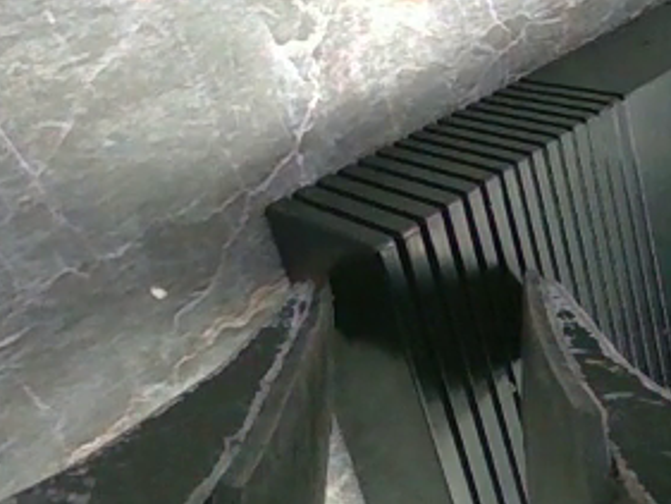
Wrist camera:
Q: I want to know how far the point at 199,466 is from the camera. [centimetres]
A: 8.8 cm
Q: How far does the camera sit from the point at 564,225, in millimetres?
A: 154 mm
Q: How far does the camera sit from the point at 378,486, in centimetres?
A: 16.7 cm
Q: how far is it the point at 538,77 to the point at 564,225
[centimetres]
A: 3.1 cm
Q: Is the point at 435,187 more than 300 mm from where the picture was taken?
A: no
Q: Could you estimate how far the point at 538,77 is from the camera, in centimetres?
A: 17.2 cm
